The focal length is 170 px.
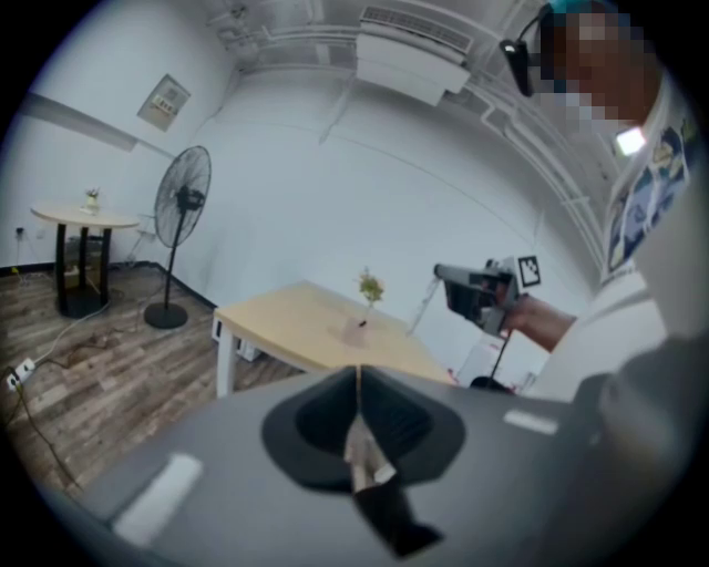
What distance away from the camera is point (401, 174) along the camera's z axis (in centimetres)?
135.6

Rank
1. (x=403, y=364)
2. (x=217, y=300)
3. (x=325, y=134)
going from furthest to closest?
(x=217, y=300), (x=325, y=134), (x=403, y=364)

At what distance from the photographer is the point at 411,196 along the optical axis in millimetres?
1375

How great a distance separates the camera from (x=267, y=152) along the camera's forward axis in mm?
1345

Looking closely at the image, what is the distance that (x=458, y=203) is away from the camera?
136.9 centimetres

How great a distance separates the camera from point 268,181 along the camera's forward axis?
137.9cm

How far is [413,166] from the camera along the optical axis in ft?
4.412

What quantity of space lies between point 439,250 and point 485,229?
1.945 ft

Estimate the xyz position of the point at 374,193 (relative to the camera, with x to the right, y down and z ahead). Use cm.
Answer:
(16.7, -80.0, 137.9)

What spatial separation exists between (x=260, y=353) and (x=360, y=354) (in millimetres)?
1169

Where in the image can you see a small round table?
(83, 216)

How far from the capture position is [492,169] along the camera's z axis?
4.329ft

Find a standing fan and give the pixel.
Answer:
[183,205]

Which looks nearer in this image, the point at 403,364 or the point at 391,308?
the point at 403,364

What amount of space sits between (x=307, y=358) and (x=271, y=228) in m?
1.377

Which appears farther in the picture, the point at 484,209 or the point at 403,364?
the point at 484,209

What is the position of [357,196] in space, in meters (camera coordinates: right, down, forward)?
(0.009, -0.767, 1.385)

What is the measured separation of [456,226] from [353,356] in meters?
1.491

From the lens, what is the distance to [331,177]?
53.98 inches
